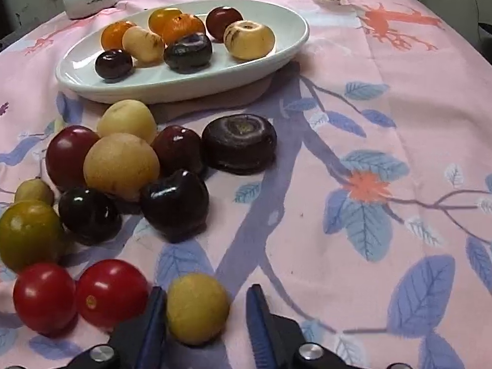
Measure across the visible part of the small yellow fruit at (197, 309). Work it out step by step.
Actual size ≈ 2.9 cm
Opposite edges: (196, 346), (200, 272)
Size in pixels = sqrt((200 - 196)^2 + (346 - 272)^2) = 74 px
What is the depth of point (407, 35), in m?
0.281
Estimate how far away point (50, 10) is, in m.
1.182
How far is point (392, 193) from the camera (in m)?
0.147
